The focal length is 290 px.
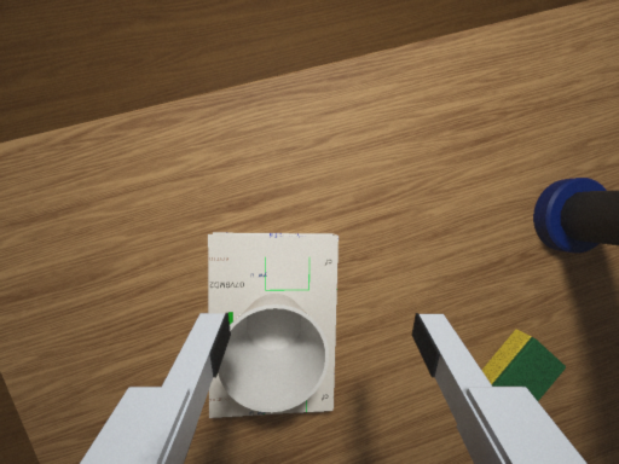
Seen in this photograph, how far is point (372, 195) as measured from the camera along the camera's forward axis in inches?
13.23

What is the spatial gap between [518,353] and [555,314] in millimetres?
84

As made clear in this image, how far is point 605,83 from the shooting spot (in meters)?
0.358

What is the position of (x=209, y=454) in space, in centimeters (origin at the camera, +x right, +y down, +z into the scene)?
(-11.5, 25.7, 33.9)

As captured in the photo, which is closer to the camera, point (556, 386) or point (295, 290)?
point (295, 290)

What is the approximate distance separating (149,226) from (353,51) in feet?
3.401

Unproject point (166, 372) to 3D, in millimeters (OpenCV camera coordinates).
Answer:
(-159, 156, 326)

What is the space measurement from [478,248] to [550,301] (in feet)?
0.407

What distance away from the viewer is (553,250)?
36.8 cm

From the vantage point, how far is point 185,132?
0.308 meters

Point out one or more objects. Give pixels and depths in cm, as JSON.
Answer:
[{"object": "cup", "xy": [273, 355], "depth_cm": 30.1}, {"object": "book", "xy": [275, 273], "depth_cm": 30.7}, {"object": "sponge", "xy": [524, 365], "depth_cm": 34.3}]

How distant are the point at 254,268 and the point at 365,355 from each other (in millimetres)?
172

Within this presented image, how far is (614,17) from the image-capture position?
0.352 m

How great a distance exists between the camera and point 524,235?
0.362 meters

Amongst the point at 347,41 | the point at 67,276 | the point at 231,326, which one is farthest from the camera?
the point at 347,41

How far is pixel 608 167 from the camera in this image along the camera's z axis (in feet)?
1.206

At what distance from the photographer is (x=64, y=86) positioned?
0.960 m

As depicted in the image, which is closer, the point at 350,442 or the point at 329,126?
the point at 329,126
